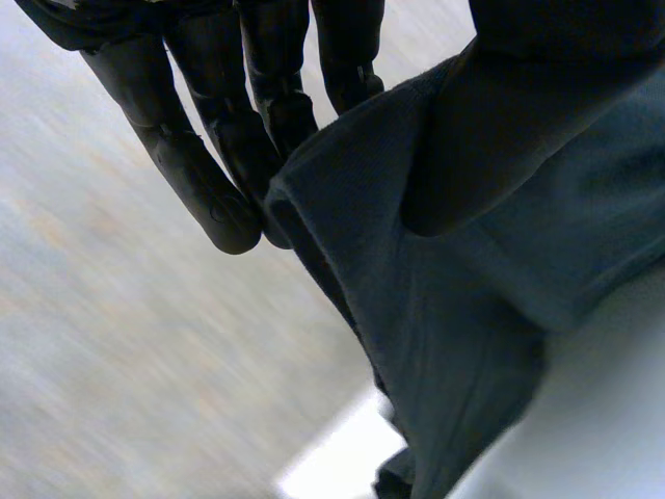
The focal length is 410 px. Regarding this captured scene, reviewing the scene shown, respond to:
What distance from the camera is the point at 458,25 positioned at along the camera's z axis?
62.9cm
